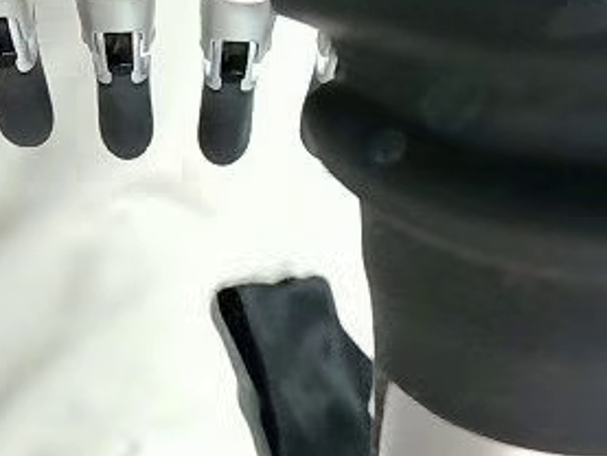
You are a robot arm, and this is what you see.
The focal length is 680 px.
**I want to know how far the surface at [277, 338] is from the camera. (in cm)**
about 43.5 cm

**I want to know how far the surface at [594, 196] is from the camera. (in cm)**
about 5.8 cm

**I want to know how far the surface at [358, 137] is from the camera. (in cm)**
about 6.6 cm

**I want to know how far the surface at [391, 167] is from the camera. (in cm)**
about 6.4 cm

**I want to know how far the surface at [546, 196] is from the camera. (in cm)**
about 5.8 cm

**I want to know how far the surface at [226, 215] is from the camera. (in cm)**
about 45.6 cm

